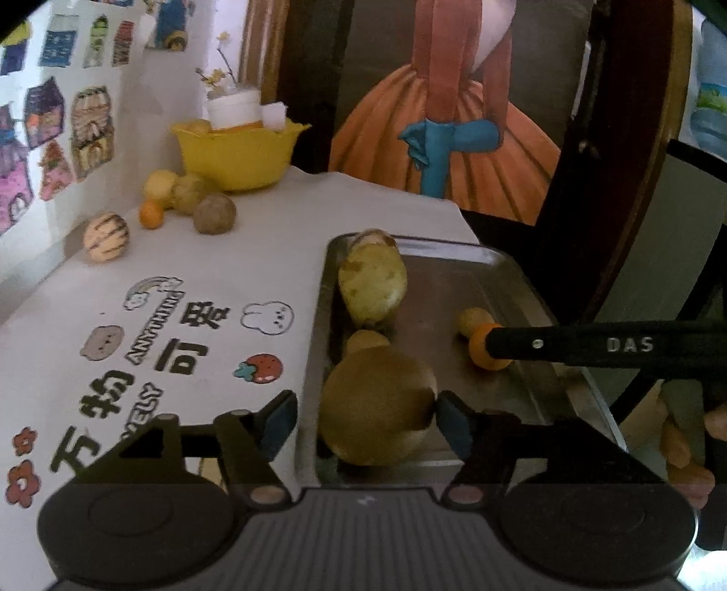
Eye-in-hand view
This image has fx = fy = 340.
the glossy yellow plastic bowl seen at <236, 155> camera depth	391 millimeters.
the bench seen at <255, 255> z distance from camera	320 millimeters.
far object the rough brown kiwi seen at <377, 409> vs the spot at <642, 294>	The spot at <642, 294>.
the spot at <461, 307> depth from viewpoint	297 millimeters.
